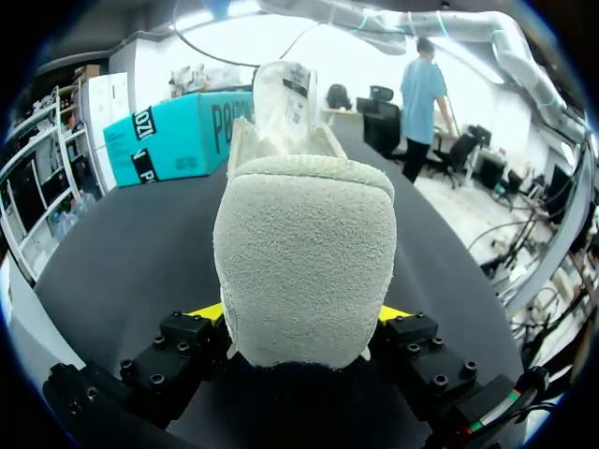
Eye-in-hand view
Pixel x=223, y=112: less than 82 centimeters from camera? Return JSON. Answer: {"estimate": true}
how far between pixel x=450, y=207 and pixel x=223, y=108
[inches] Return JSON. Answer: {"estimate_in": 98.8}
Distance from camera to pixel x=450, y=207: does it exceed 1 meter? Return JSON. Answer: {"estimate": true}
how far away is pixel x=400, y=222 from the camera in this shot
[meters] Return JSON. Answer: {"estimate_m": 0.230}
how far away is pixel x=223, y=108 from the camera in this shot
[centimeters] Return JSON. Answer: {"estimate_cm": 34.5}
